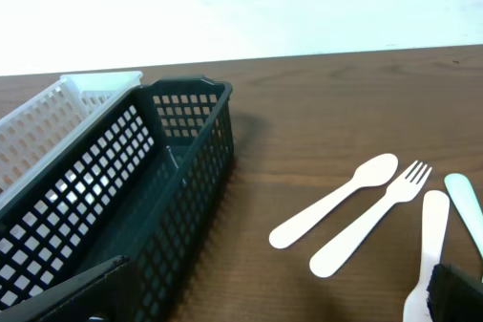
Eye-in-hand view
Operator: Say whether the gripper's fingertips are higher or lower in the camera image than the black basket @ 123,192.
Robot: lower
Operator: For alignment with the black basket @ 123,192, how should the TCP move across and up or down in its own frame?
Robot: 174 mm to the left, 90 mm down
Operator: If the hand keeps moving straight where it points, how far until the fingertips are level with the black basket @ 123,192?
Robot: 223 mm
